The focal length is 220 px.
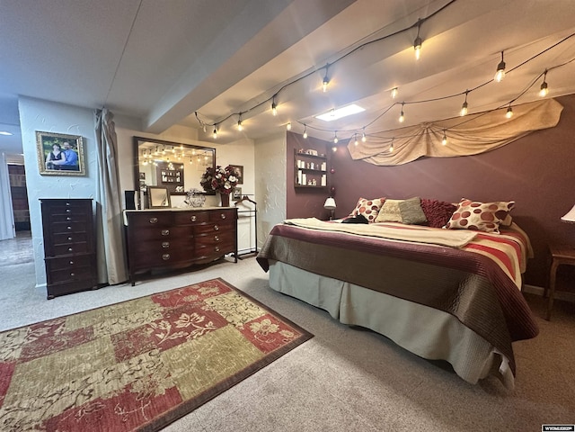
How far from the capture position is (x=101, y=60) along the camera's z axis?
1.84m

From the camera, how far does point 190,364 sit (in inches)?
58.9

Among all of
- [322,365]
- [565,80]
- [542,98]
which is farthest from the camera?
[542,98]

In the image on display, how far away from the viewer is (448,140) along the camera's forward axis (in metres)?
3.16

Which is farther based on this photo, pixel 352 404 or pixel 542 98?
pixel 542 98

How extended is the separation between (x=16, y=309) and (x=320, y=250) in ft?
10.1

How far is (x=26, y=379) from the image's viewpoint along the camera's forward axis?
1.37 m

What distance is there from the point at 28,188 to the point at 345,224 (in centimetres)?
364

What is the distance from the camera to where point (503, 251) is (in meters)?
1.64

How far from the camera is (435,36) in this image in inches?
52.2

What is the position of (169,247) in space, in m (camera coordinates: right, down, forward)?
(-1.60, 0.42, 3.01)

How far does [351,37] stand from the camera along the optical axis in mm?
1477

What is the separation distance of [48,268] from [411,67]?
3.99 m

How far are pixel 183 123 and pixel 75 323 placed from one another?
2.78m

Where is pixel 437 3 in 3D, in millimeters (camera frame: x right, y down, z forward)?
(822, -1168, 1224)

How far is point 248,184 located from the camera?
172 inches

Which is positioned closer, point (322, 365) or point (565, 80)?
point (322, 365)

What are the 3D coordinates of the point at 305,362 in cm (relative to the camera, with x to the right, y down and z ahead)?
(12, 100, 153)

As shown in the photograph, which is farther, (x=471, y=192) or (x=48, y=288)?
(x=471, y=192)

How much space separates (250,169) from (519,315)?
13.1 ft

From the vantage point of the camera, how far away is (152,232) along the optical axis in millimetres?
2889

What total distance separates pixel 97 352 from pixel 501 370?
2.56 meters

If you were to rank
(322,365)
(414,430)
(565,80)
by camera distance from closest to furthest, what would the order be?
1. (414,430)
2. (322,365)
3. (565,80)
